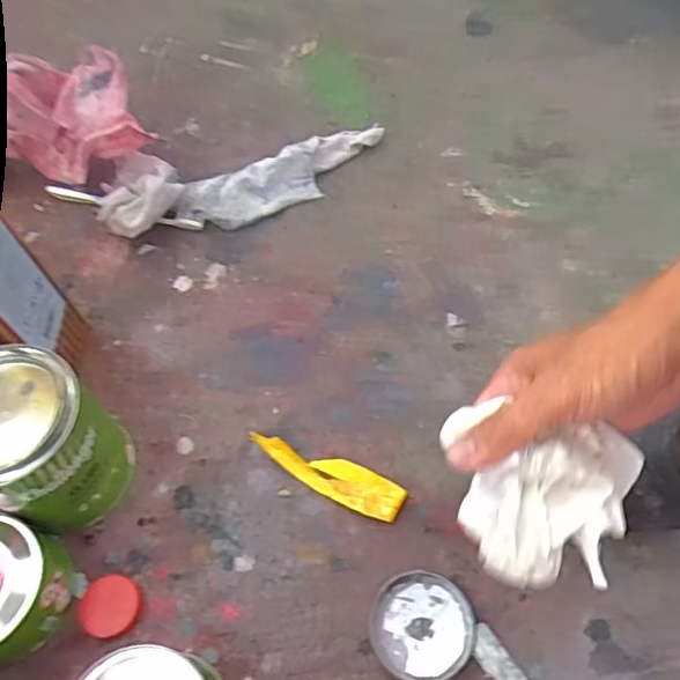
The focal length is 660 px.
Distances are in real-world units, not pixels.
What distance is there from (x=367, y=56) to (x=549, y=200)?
32.1 cm

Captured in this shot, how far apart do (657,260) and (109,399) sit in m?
0.546

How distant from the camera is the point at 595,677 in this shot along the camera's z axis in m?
0.477

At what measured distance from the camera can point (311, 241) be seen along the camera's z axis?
2.282 ft

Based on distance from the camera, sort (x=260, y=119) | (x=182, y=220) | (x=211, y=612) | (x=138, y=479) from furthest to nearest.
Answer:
1. (x=260, y=119)
2. (x=182, y=220)
3. (x=138, y=479)
4. (x=211, y=612)

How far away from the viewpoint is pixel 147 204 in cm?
67.9

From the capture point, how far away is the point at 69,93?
0.749 m

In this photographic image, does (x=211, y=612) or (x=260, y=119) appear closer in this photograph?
(x=211, y=612)

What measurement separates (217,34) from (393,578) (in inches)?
29.77

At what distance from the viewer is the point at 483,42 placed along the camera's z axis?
2.736 ft

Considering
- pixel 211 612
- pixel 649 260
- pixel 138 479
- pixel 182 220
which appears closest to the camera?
pixel 211 612

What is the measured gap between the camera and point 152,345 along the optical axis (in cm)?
65.2

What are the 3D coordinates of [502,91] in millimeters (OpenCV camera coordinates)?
(194, -296, 782)

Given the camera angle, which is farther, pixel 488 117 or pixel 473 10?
pixel 473 10

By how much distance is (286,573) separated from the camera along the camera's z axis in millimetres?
527

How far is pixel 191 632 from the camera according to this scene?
1.678 feet

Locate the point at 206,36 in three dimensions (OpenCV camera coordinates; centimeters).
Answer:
(-18.5, -42.1, 90.9)

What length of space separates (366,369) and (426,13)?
538mm

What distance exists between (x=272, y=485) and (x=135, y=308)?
24.3 centimetres

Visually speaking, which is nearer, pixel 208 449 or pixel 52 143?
pixel 208 449

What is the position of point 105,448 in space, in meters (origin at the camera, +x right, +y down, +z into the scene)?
(-0.189, 0.087, 0.530)

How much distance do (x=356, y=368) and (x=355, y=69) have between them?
429 mm

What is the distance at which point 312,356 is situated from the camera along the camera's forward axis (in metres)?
0.628
